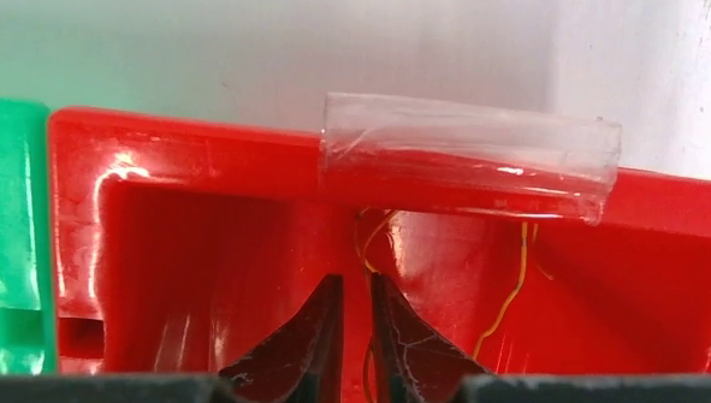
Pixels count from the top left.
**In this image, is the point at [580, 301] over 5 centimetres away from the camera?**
yes

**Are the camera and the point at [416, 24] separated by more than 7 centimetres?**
yes

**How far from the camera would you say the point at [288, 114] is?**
about 15.4 centimetres

